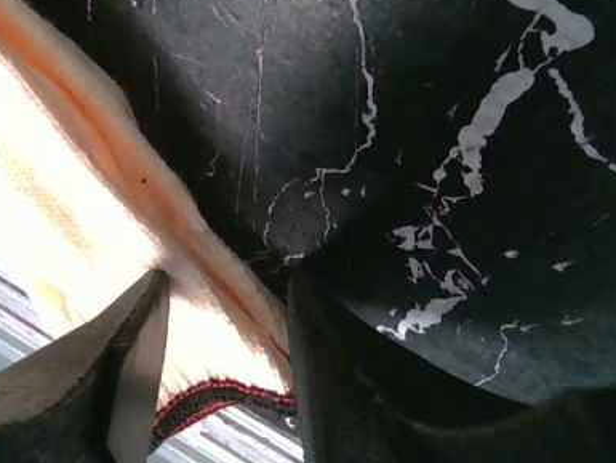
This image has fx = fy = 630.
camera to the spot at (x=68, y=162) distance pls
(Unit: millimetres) 123 millimetres
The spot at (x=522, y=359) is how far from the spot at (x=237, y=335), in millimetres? 62 millimetres
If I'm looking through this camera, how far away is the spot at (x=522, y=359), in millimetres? 136 millimetres
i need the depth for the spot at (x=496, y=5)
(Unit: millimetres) 86 millimetres
